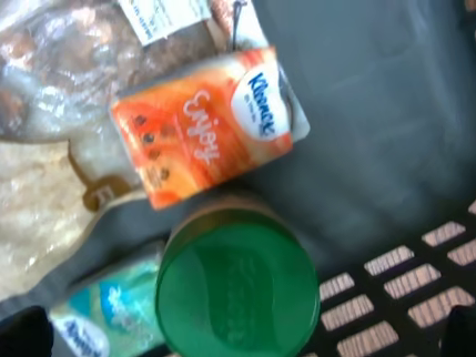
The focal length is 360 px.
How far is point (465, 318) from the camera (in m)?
0.08
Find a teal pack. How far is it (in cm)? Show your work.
Pixel: (104, 320)
Edge pixels: (98, 276), (140, 354)
Size in pixels = √((140 - 98)² + (354 - 276)²) = 89 px
True size ≈ 5.2 cm
Depth = focal length × true size / size in pixels = 360 × 5.2 / 89 = 21.0 cm
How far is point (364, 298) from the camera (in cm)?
19.5
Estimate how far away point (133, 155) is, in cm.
15.3
